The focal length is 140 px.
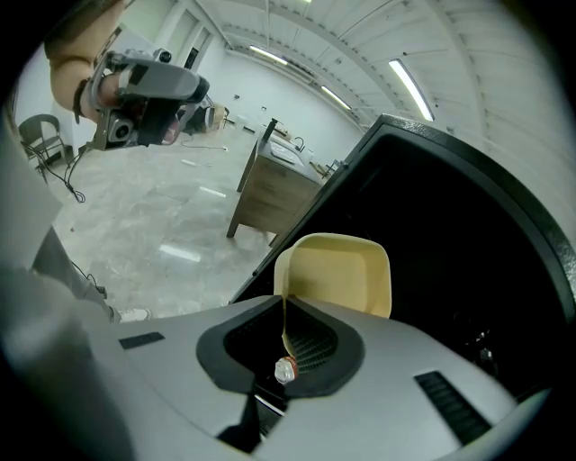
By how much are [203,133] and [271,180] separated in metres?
3.073

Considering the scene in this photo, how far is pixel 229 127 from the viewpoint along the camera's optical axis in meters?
3.828

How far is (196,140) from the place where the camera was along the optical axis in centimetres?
205.5

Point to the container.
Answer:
(346, 275)

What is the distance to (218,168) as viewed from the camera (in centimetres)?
177.1

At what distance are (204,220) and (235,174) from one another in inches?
43.08

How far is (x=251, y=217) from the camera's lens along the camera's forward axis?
39.51 inches

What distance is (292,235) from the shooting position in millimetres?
295

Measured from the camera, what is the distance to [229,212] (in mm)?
1342

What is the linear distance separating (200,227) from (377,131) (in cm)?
124.9

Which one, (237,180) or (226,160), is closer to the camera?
(237,180)

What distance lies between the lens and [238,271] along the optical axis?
984mm

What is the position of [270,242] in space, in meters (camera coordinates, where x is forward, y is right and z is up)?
(1.319, -0.156, -0.126)

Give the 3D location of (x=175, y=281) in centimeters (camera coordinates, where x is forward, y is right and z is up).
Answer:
(69.4, -69.7, -32.6)

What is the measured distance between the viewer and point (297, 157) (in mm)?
1106

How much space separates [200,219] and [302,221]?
3.761 ft

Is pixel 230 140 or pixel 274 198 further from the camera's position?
pixel 230 140

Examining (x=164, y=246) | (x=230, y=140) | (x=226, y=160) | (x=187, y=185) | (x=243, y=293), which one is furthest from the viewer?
(x=230, y=140)
